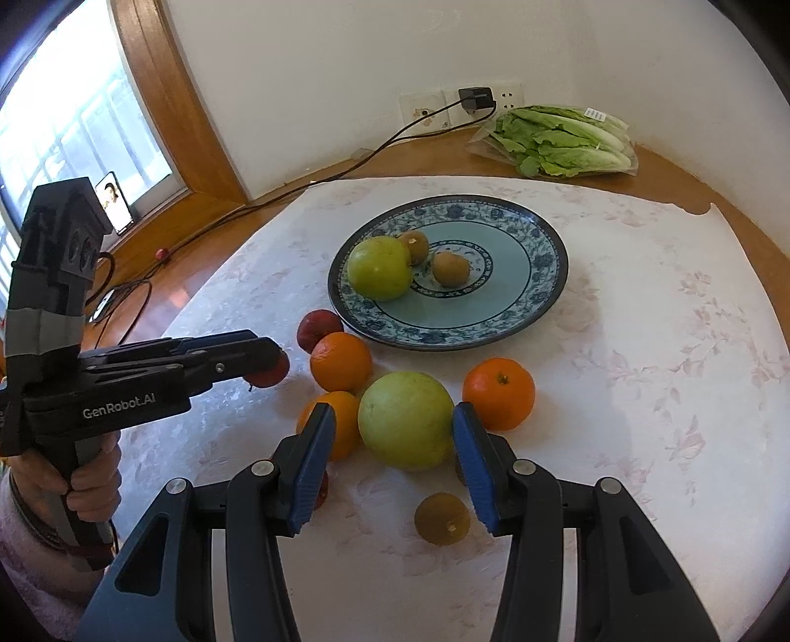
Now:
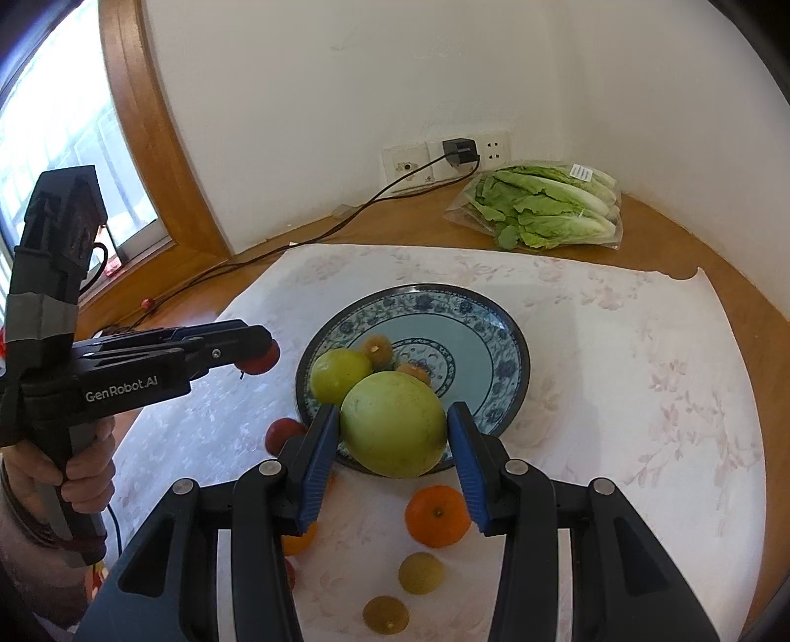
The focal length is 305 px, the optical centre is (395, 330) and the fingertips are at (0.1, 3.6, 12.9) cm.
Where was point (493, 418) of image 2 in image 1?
[537, 299]
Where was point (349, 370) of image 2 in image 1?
[388, 255]
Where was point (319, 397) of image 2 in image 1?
[358, 284]
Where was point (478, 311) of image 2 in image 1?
[510, 217]
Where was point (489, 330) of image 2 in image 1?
[522, 231]
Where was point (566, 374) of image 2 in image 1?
[599, 272]
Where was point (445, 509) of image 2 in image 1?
[509, 376]
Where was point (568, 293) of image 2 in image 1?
[591, 211]
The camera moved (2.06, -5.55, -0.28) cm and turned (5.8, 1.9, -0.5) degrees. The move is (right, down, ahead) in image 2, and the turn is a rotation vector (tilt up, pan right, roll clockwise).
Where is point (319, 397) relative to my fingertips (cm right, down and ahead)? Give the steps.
Same point in image 1: (358, 284)
Lens distortion: small
Without the rotation = (358, 284) rotated by (-5.8, -1.9, 0.5) degrees = (348, 315)
Disparity in y = 315 - 397 = -82 px
Pixels from centre = 315 - 330 = -15 px
Depth = (focal length * move down - pixels from centre * move ahead) / disparity = (305 * (-5.55) - (-15) * (-0.28)) / (-82) = (-1692.75 - 4.2) / (-82) = -1696.95 / (-82) = 20.7 cm
Right of the camera: about -5.3 cm
Down from the camera: about 4.7 cm
From the fingertips = (right, down, depth) - fingertips = (-5.3, 4.7, 20.7) - (0.1, 3.6, 12.9) = (-5.4, 1.1, 7.8) cm
Would the fingertips close on that exact spot? no
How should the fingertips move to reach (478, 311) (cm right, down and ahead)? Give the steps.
Same point in image 1: (510, 217)
Lens distortion: too large to triangulate
Depth: about 24.9 cm
Right of the camera: about 7.0 cm
Down from the camera: about -1.5 cm
From the fingertips = (right, down, depth) - fingertips = (7.0, -1.5, 24.9) - (0.1, 3.6, 12.9) = (6.9, -5.1, 12.0) cm
Would the fingertips close on that exact spot? no
